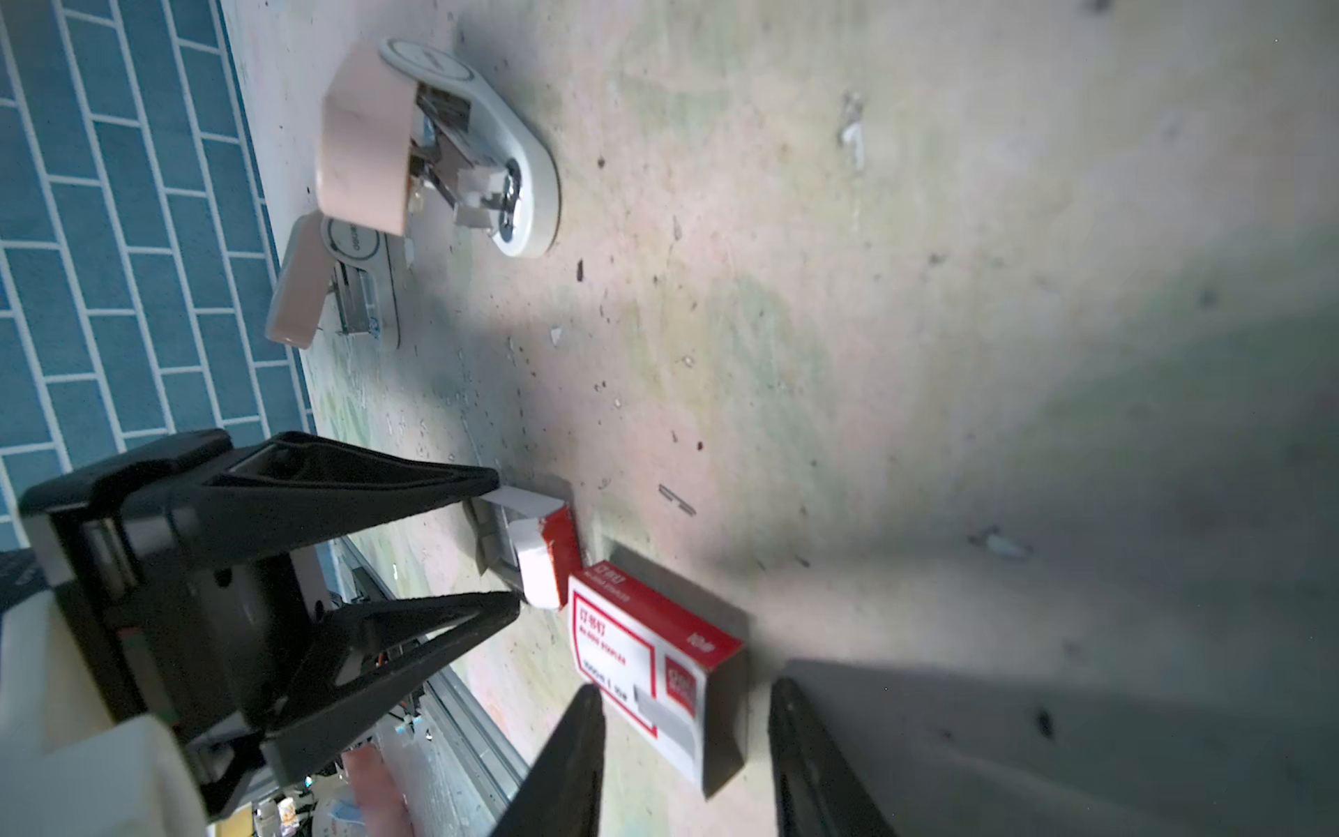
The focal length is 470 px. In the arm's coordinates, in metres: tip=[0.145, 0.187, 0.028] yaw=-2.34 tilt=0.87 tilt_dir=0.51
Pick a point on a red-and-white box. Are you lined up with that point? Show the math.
Red-and-white box: at (667, 667)
Going straight down, the gripper lands at: (684, 701)
Error right in the image ≈ -0.005 m
Error up in the image ≈ 0.005 m
Image right, in the arm's axes = (cos(yaw), sin(yaw)) = (cos(-2.34), sin(-2.34)) = (-0.696, -0.718)
Image up, in the arm's axes = (-sin(yaw), cos(yaw)) = (0.718, -0.696)
Move = error right × image right + error up × image up = -0.005 × (-0.696, -0.718) + 0.005 × (0.718, -0.696) = (0.007, 0.000) m
Target = tip + move = (0.145, 0.187) + (0.007, 0.000) = (0.152, 0.187) m
Distance to move = √(0.007² + 0.000²) = 0.007 m
Lined up (within 0.02 m)? 0.007 < 0.02, so yes
